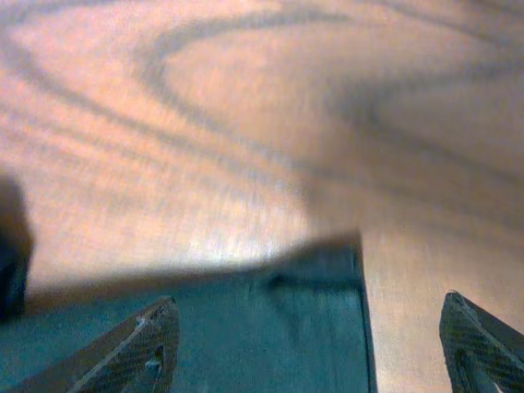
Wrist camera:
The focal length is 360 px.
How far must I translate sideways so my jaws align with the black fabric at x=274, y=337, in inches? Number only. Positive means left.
+0.6

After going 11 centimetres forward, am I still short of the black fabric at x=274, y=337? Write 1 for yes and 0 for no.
0

